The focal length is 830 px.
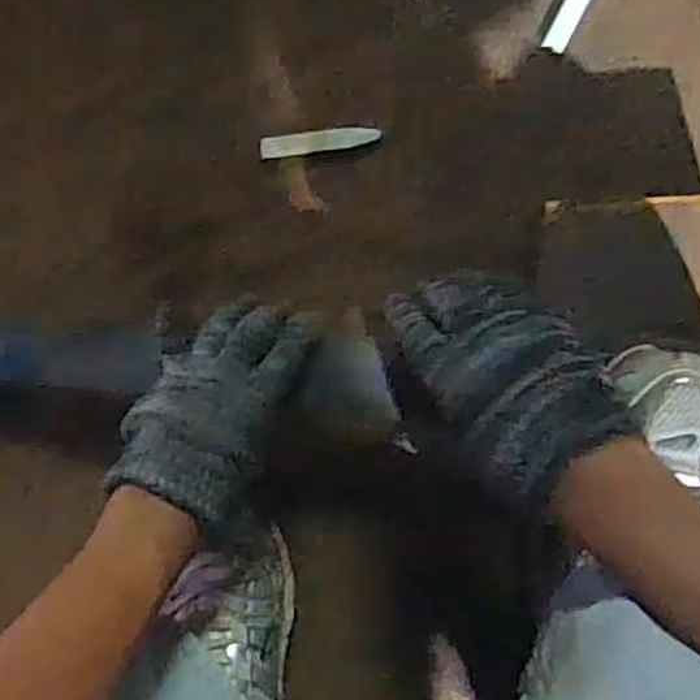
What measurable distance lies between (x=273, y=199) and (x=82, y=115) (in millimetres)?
143

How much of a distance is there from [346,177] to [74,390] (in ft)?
0.762

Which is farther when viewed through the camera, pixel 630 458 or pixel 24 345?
pixel 24 345

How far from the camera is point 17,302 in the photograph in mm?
556

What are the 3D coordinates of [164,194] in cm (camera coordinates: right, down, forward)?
(-12.3, -10.3, 54.1)

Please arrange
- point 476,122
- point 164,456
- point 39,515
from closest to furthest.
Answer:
point 164,456, point 476,122, point 39,515

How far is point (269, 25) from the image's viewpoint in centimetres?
50.7

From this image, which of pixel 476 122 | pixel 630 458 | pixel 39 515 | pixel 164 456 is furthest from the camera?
pixel 39 515

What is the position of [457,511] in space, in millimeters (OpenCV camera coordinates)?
(72, 109, 572)

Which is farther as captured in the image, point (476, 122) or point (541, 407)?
point (476, 122)

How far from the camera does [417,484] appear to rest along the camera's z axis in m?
0.587

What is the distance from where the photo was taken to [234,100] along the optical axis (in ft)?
1.710

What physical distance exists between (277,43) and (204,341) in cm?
19.2

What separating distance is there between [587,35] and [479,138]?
0.085 m

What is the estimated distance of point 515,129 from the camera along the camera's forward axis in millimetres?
511

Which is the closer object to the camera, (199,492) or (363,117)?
(199,492)

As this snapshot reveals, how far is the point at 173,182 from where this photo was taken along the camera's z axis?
1.770ft

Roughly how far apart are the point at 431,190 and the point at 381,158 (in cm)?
3.8

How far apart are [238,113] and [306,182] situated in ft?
0.205

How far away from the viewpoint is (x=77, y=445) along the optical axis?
1.844 feet

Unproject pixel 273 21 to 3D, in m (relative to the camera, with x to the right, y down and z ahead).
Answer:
(-0.047, -0.204, 0.506)

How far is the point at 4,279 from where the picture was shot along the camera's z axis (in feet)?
1.822

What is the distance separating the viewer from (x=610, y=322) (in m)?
0.509
